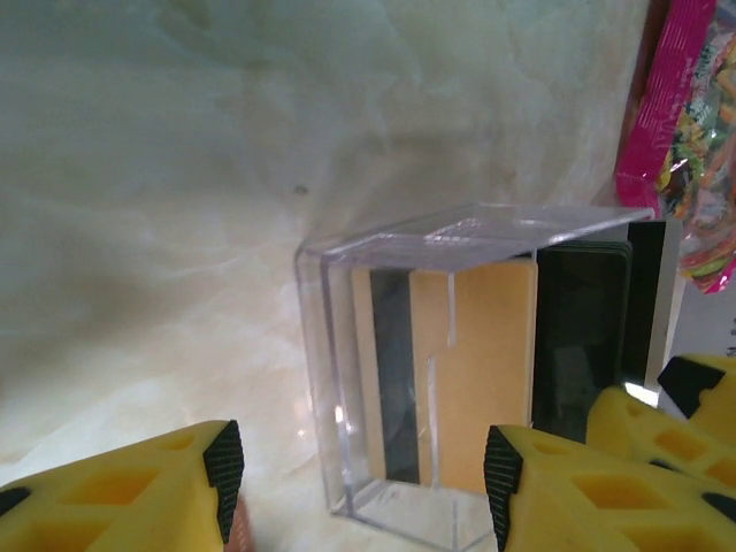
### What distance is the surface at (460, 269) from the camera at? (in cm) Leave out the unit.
12.6

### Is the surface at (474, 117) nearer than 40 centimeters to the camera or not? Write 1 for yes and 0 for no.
1

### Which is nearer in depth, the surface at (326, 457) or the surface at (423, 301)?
surface at (423, 301)

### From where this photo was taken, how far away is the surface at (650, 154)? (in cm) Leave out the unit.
28.7

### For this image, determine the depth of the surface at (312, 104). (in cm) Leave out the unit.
13.5

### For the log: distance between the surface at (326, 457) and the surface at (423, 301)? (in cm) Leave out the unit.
7.2

